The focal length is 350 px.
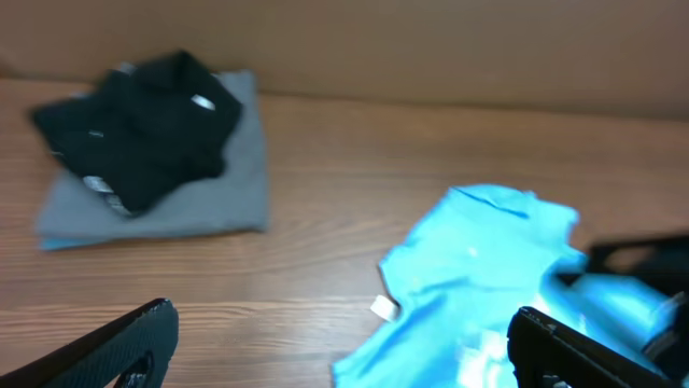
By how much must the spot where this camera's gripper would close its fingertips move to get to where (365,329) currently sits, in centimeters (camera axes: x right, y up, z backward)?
(2.9, -15.7, -40.0)

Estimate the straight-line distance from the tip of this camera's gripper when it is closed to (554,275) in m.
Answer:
0.19

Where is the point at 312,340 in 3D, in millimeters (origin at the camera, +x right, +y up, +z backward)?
(-45, -198, -477)

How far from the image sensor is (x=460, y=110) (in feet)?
2.35

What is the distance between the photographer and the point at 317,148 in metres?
0.62

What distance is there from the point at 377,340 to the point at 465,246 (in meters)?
0.21

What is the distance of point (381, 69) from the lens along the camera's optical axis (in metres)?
0.61

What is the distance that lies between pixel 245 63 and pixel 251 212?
0.843 feet

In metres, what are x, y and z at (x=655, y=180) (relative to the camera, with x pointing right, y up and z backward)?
(0.643, 0.030, -0.719)

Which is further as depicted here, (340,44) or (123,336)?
(340,44)

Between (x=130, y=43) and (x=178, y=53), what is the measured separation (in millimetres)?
104

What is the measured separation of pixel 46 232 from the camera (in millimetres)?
419

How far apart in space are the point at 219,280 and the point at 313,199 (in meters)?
0.19

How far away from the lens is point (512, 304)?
1.795 ft

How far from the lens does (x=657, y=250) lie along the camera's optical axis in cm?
22.9

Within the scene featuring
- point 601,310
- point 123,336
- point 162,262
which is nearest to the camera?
point 123,336

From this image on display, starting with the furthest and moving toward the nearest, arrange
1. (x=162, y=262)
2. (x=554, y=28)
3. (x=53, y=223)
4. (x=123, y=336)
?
(x=554, y=28) > (x=162, y=262) > (x=53, y=223) > (x=123, y=336)

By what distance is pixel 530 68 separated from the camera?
628mm

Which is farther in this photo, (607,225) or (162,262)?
(607,225)

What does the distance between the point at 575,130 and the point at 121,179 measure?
84.0cm

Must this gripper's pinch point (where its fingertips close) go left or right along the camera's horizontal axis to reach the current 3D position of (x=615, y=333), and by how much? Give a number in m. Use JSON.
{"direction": "right", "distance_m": 0.146}

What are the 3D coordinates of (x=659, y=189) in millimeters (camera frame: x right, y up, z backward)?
(643, 12, -710)

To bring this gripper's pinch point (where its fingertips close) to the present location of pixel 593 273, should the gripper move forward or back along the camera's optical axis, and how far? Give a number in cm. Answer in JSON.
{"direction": "forward", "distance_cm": 10.7}

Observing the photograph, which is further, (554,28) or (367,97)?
(367,97)

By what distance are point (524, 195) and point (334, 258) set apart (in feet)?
1.24

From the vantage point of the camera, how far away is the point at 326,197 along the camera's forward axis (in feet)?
1.89

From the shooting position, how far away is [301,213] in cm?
55.7
